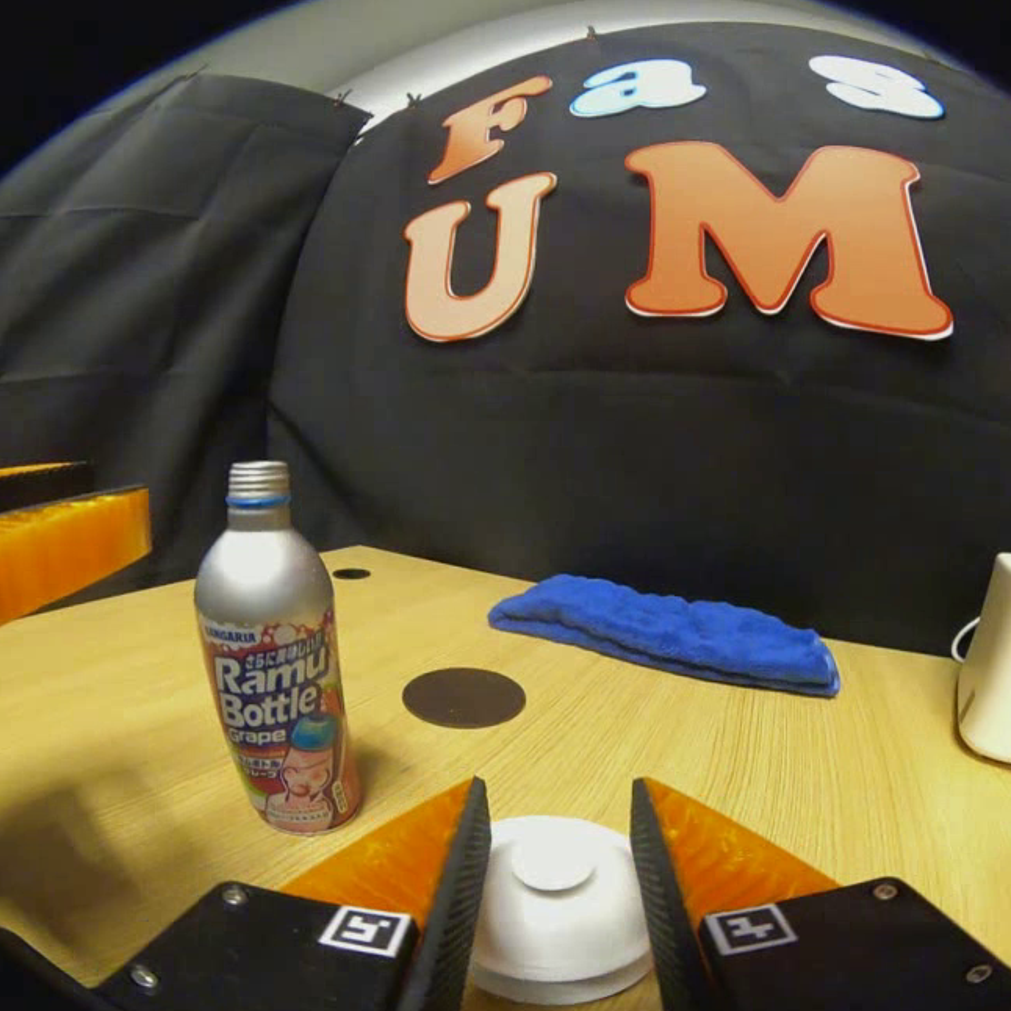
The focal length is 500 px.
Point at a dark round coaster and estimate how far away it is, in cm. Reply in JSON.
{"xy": [462, 697], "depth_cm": 37.6}
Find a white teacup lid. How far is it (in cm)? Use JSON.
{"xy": [556, 910], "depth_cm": 10.1}
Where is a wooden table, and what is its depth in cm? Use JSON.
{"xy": [878, 778], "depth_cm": 25.7}
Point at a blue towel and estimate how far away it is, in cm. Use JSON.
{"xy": [665, 636], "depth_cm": 46.4}
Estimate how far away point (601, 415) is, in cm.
55.7
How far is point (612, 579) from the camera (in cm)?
62.2
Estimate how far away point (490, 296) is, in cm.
59.1
